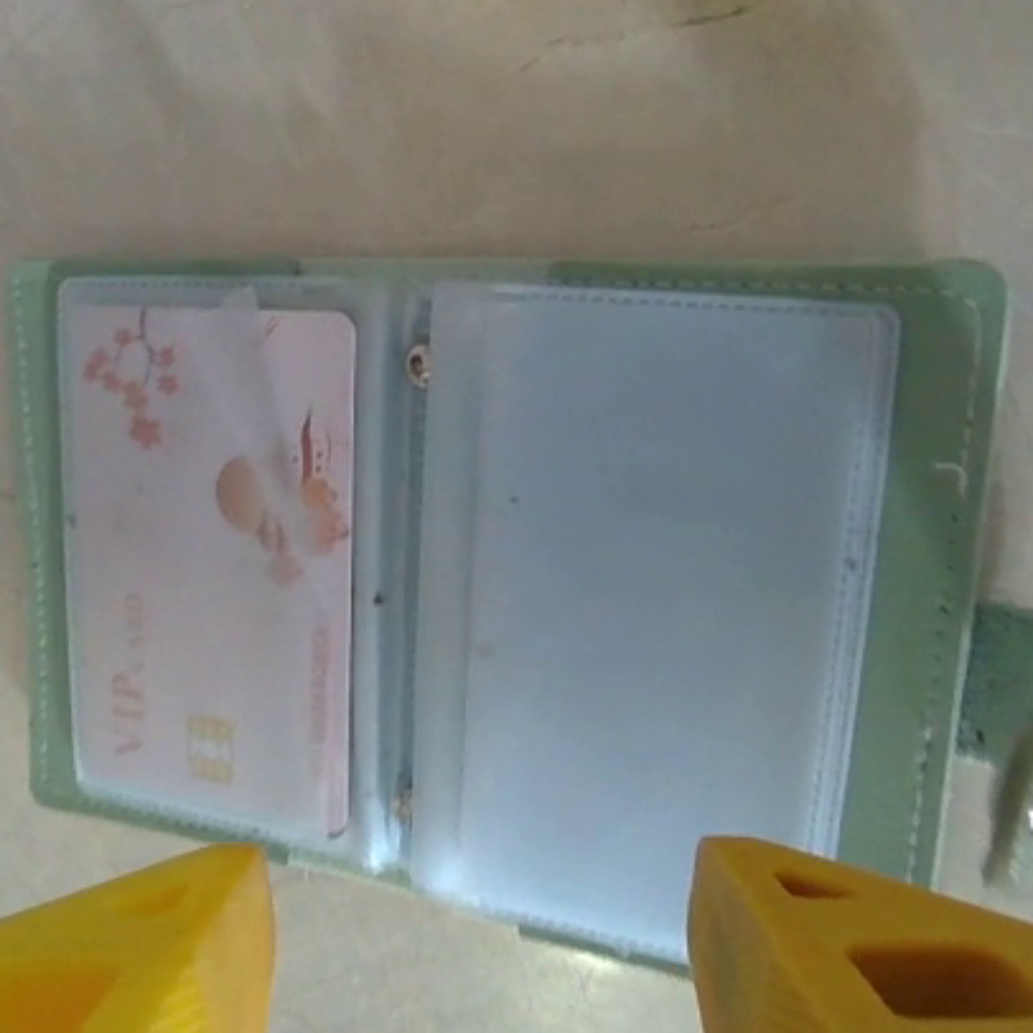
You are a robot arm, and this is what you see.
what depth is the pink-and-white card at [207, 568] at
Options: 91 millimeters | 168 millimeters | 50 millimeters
168 millimeters
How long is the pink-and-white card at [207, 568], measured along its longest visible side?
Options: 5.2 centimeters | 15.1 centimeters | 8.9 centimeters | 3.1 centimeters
8.9 centimeters
